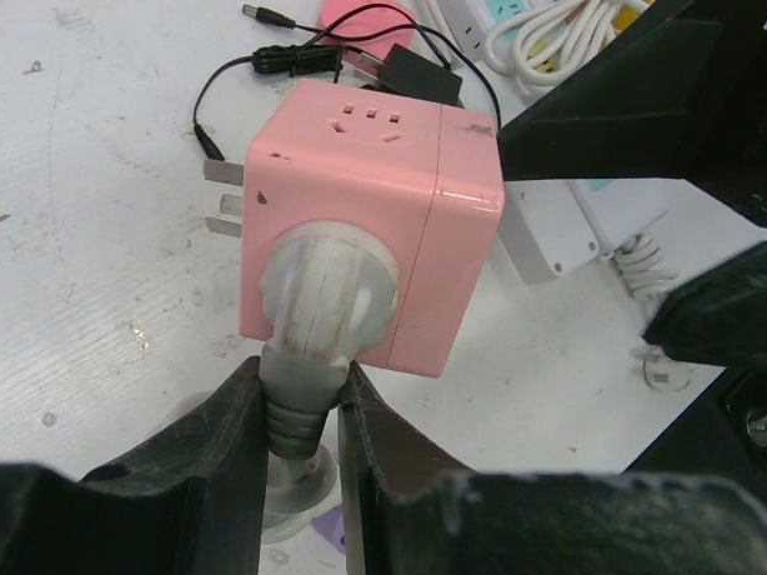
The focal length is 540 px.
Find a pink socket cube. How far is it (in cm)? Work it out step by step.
Position in the image: (375, 161)
Edges: (244, 202), (487, 251)
Size in the image = sqrt((487 - 244)**2 + (251 - 202)**2) = 248 px
Real size ~ 5.6 cm
Distance = focal length * real size / size in the image = 540 * 5.6 / 248 = 12.2 cm
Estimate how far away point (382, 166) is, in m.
0.12
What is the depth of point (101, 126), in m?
0.31
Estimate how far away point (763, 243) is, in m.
0.10
